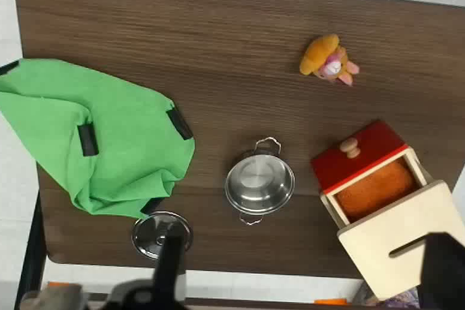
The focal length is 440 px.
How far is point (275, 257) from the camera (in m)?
0.731
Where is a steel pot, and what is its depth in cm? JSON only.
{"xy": [259, 184], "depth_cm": 64.0}
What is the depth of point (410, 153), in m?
0.542
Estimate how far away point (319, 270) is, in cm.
74.9
